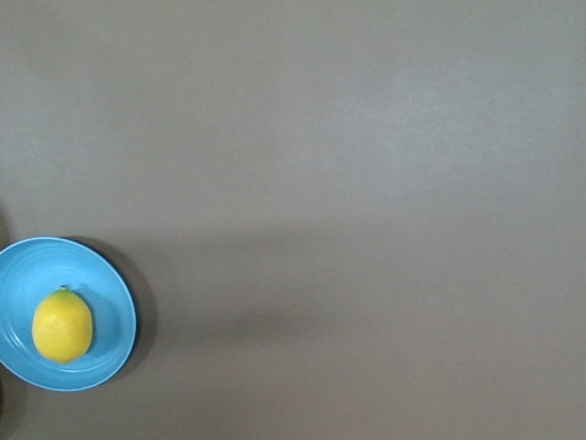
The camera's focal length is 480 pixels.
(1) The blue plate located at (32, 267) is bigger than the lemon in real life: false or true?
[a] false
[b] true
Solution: b
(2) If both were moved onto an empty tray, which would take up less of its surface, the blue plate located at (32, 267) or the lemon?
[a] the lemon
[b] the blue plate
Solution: a
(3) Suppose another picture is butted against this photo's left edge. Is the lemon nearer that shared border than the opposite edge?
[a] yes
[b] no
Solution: a
